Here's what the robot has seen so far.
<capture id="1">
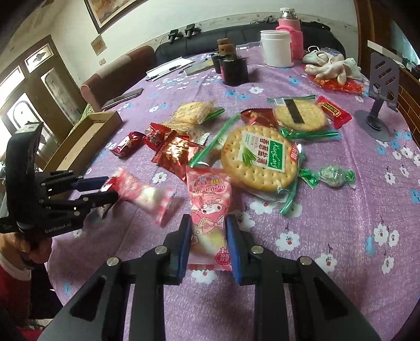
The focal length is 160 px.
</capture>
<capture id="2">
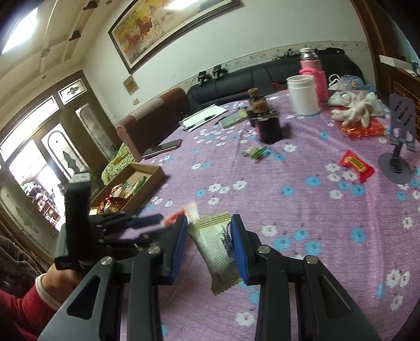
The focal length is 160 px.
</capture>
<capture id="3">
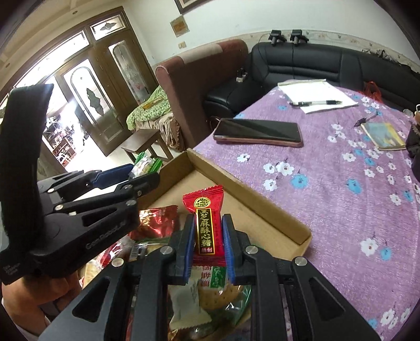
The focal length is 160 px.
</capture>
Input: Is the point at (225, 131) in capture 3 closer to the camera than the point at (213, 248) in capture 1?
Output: no
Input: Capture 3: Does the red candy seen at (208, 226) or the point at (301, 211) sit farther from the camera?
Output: the point at (301, 211)
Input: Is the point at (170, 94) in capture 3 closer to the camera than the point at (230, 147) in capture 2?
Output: no
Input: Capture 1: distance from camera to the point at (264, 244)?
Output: ~0.121 m
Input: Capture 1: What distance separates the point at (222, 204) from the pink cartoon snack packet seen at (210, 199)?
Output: ~0.011 m
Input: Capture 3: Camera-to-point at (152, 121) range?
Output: ~1.645 m
